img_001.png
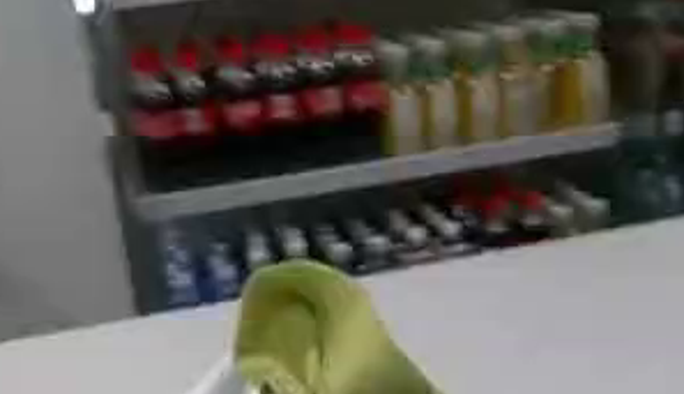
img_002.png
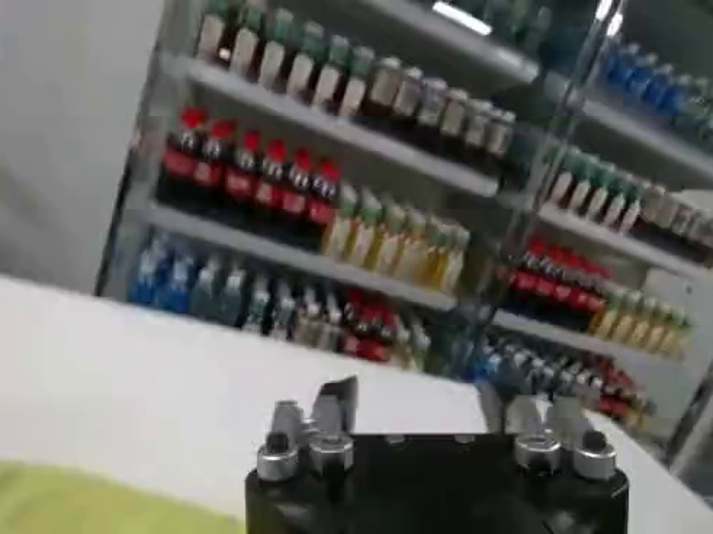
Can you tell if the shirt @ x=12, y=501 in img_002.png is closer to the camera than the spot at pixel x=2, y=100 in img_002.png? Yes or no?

yes

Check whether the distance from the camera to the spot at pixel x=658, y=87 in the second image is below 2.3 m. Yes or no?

yes

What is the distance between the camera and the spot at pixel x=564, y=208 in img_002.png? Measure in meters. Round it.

approx. 1.5 m

